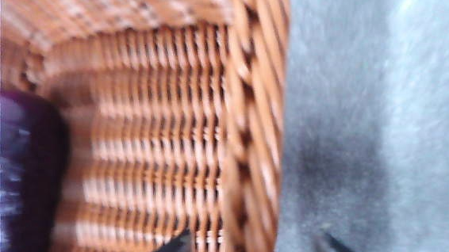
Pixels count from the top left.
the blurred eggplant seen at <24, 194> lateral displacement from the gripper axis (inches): left by 3.8
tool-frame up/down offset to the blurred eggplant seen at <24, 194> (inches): up by 0.3
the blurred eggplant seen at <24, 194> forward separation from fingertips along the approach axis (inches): 0.8
